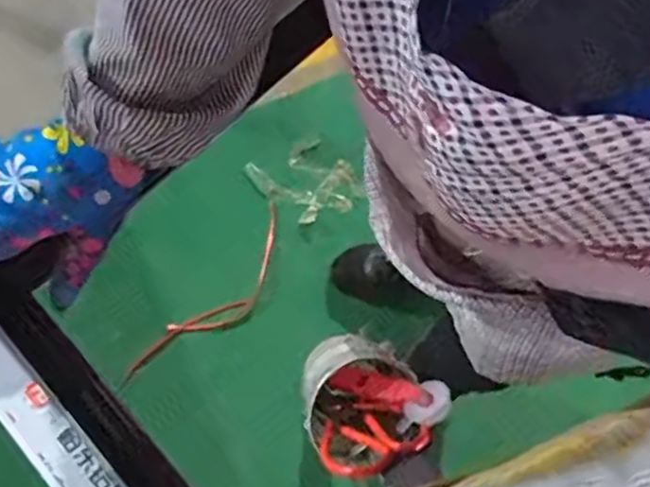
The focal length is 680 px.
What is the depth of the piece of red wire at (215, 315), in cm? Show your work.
Edge pixels: (277, 206), (123, 385)
Physical span ≈ 42.7 cm
Apparent span = √((277 − 123)² + (385 − 206)²) = 236 px
Distance from the camera = focal length × physical span ÷ apparent span = 680 × 42.7 ÷ 236 = 123.0 cm
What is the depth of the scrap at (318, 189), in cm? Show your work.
Edge pixels: (265, 198), (353, 165)
Physical span ≈ 17.9 cm
Apparent span = √((353 − 265)² + (198 − 165)²) = 94 px
Distance from the camera = focal length × physical span ÷ apparent span = 680 × 17.9 ÷ 94 = 129.5 cm
